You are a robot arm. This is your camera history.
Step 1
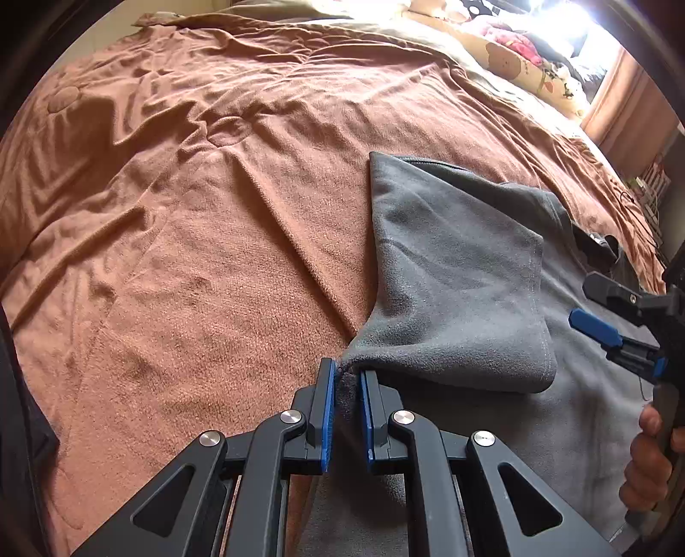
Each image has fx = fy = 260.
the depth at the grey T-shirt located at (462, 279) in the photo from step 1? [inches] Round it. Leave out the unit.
7

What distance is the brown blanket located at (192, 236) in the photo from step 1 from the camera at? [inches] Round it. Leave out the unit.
7

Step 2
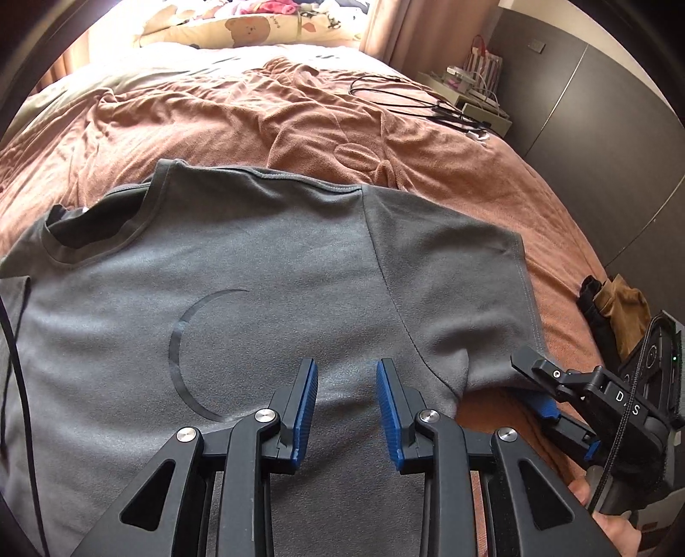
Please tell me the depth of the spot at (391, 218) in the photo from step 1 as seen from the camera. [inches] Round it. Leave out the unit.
7

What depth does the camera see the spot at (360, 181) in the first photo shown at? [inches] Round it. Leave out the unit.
8

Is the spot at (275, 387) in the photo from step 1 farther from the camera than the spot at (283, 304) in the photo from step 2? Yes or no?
No.

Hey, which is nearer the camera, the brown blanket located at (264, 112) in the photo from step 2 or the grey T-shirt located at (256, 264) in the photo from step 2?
grey T-shirt

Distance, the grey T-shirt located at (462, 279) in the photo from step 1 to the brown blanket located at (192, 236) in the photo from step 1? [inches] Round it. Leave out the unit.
8

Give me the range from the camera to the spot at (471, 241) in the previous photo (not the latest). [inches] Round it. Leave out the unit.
8

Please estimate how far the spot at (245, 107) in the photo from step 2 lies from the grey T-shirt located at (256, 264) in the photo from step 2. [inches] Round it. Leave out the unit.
9

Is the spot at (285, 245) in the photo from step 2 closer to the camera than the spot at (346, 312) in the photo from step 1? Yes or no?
No.

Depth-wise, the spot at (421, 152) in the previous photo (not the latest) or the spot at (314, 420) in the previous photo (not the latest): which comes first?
spot at (314, 420) in the previous photo (not the latest)

